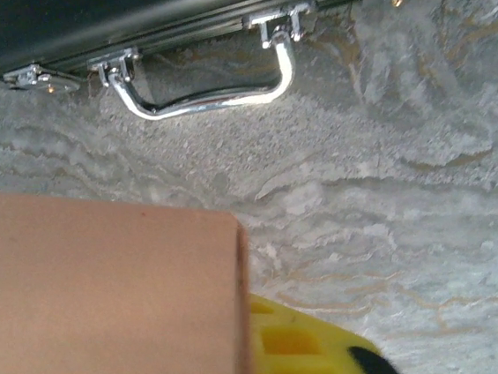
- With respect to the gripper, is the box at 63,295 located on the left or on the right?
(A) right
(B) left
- (B)
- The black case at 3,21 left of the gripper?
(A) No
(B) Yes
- (B)
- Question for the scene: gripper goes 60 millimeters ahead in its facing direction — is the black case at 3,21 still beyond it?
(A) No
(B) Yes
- (B)
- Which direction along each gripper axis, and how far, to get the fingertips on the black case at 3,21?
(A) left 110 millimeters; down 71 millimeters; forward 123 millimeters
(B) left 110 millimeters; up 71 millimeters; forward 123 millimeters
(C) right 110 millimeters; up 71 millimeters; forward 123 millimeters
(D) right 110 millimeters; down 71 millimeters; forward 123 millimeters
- (B)
